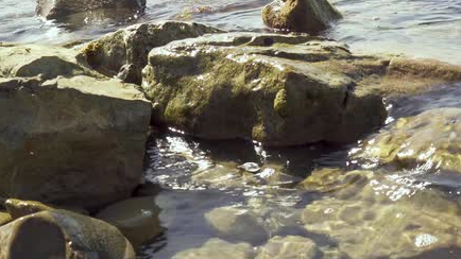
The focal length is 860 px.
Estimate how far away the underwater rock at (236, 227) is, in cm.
472.7
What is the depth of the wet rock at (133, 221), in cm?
486.3
